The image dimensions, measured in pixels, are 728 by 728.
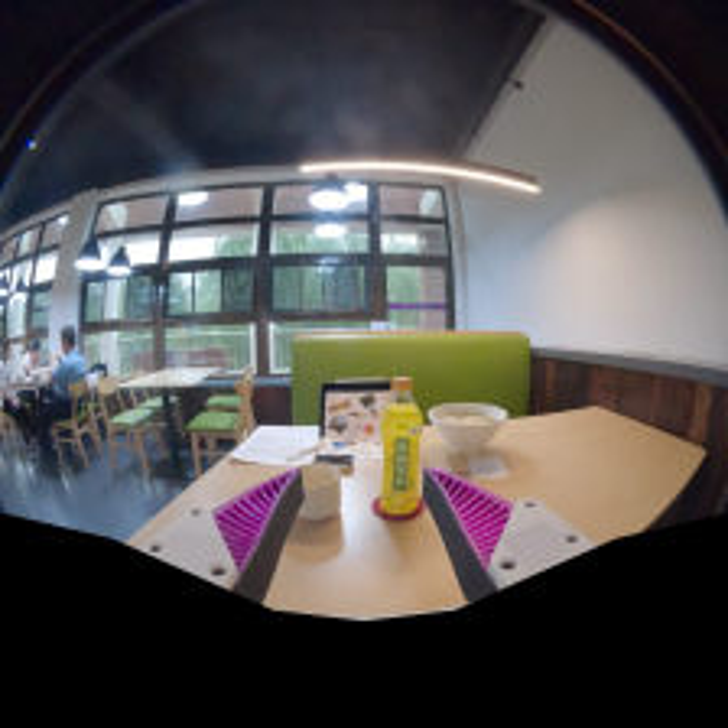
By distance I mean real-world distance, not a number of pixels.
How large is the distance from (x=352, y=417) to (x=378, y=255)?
2.735m

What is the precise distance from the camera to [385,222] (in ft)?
10.258

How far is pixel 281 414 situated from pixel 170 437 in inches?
50.47

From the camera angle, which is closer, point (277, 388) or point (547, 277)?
point (547, 277)

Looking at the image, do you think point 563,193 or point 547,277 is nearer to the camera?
point 563,193

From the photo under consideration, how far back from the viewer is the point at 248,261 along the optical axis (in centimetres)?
292.9

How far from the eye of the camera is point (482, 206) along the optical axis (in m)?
2.316

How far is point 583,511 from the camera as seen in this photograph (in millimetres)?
315

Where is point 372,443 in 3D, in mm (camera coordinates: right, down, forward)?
(17, 223, 759)

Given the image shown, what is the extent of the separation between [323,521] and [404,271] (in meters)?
3.167

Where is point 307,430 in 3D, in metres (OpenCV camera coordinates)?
(-0.183, 0.212, 0.854)

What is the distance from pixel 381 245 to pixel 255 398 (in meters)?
2.261

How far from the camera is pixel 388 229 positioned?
314.2 cm

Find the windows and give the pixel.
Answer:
(229, 277)

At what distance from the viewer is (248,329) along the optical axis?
3.029 meters

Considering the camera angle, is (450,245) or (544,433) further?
(450,245)

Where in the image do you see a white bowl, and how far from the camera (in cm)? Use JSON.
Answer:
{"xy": [469, 427], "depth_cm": 55.6}

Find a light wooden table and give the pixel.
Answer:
(602, 456)

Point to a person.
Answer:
(66, 365)

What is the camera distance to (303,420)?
1.380m

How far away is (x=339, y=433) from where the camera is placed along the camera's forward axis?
801 millimetres
